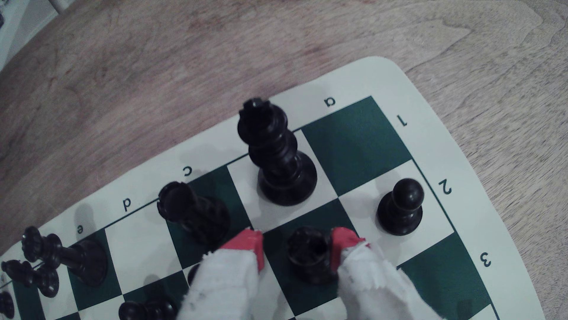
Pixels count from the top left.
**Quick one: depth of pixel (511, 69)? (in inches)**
6.5 inches

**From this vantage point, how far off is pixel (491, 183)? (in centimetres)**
14.4 centimetres

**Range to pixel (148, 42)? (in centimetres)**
21.0 centimetres

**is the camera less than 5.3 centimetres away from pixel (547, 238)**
No

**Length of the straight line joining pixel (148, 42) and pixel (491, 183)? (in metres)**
0.218 metres

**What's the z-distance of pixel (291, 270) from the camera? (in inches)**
5.6 inches

